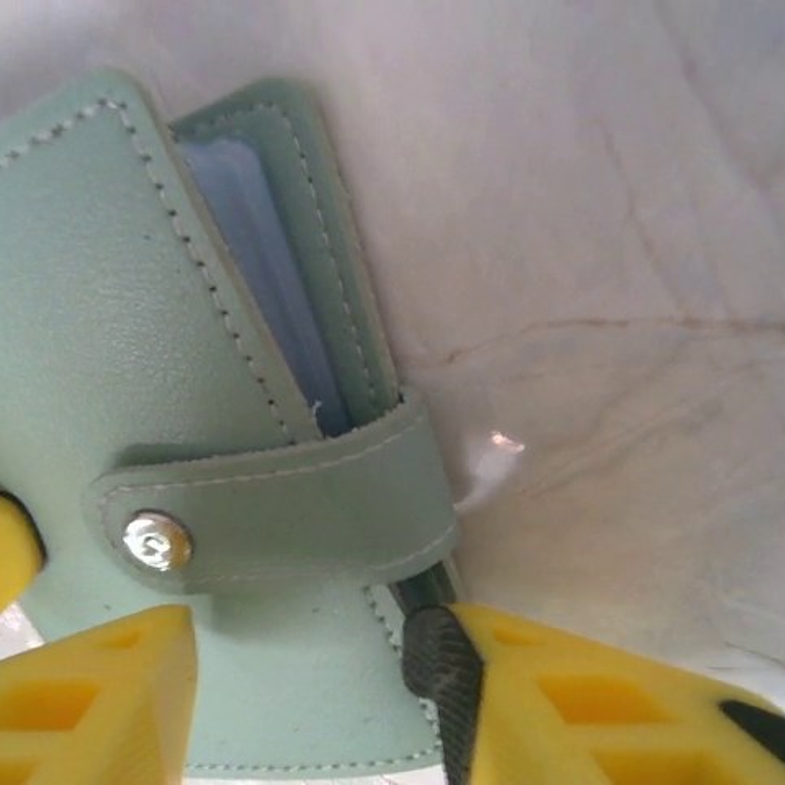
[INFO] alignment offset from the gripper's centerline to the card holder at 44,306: 3.5 centimeters to the left, 4.6 centimeters up
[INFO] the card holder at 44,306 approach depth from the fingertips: 1.1 centimeters
